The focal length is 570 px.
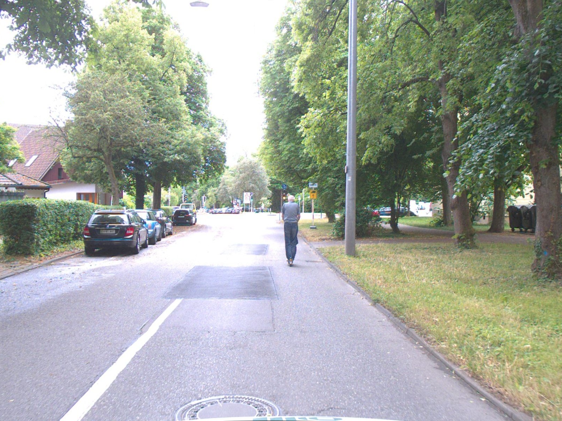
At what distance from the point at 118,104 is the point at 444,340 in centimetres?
2647

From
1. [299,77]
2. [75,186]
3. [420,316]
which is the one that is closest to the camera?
[420,316]

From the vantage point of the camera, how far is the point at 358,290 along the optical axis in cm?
1099

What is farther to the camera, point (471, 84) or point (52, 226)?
point (471, 84)

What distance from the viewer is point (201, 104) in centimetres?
4687

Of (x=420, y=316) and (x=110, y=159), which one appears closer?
(x=420, y=316)

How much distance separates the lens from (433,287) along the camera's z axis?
9.78 m

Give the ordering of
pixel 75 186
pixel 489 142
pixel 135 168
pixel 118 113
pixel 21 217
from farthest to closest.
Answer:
pixel 75 186 → pixel 135 168 → pixel 118 113 → pixel 21 217 → pixel 489 142

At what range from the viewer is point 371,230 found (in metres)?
27.6

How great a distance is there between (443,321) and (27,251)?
1260 centimetres

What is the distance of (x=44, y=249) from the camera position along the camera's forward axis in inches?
665

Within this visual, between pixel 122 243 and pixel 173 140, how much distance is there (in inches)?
672

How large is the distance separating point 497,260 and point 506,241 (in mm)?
7130

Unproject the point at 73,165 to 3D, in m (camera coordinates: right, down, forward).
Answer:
(-14.04, -2.94, 38.08)

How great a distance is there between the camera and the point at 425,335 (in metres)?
6.82

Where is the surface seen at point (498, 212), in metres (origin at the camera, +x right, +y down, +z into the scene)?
(11.56, 0.10, 30.43)

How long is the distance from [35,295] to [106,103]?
20703 millimetres

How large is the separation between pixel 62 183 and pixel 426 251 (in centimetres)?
3635

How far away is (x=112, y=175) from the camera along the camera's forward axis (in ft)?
104

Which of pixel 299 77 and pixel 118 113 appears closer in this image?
pixel 299 77

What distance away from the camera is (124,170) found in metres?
38.1

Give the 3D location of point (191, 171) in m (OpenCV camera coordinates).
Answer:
(-6.50, -2.67, 40.87)

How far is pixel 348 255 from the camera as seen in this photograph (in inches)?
649
